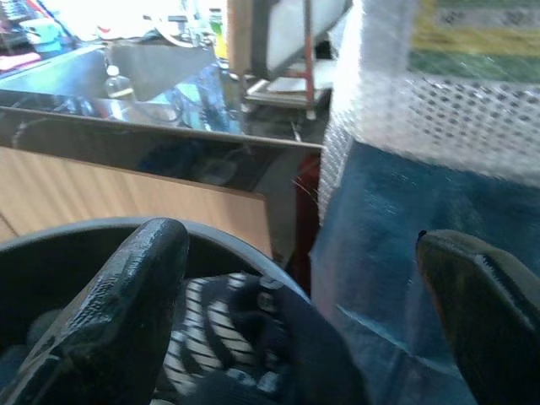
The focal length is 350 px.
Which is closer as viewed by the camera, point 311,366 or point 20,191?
point 311,366

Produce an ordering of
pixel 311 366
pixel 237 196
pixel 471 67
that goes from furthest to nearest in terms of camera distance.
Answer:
pixel 237 196 → pixel 471 67 → pixel 311 366

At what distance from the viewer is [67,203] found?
80.7 centimetres

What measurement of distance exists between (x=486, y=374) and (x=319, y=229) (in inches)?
15.73

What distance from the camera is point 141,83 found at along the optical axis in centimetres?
95.8

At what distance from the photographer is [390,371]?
37.8 centimetres

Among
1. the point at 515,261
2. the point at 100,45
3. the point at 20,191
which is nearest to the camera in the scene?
the point at 515,261

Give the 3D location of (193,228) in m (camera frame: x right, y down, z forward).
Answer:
(-0.048, 0.016, 0.210)

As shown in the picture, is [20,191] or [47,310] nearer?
[47,310]

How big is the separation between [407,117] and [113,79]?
0.932 meters

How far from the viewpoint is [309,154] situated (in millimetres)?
431

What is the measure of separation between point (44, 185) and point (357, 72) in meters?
0.830

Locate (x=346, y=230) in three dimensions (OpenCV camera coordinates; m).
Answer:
(0.077, 0.029, 0.359)

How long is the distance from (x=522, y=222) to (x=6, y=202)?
110.8cm

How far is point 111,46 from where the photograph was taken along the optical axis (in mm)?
1033

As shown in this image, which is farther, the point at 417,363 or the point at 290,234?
the point at 290,234

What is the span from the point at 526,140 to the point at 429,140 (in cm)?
5.6

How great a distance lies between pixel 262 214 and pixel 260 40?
0.248 m

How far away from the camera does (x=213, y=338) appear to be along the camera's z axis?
13.5cm

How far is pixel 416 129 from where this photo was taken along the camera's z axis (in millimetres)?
243

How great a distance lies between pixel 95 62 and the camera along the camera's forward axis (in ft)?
3.228

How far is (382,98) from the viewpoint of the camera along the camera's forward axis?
0.243 meters

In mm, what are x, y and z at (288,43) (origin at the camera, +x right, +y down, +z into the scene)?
(19, -191, 408)
